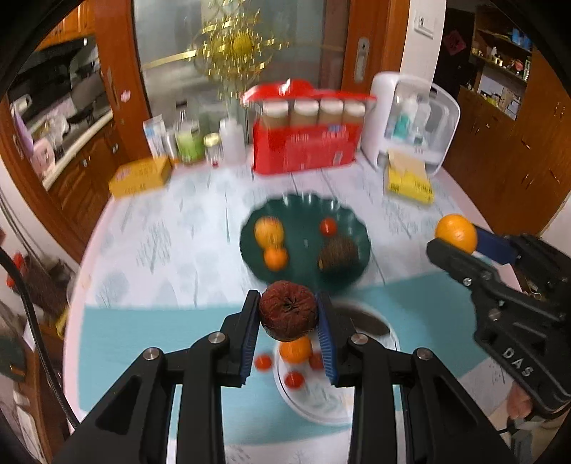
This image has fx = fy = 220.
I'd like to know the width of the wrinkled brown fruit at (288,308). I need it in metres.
0.028
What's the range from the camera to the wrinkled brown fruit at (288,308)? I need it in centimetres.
10.2
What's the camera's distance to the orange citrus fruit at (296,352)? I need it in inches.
10.5
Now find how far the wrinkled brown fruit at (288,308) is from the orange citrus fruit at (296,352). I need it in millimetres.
202
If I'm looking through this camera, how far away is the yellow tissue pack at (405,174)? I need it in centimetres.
46.8
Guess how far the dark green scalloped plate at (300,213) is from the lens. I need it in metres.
0.456
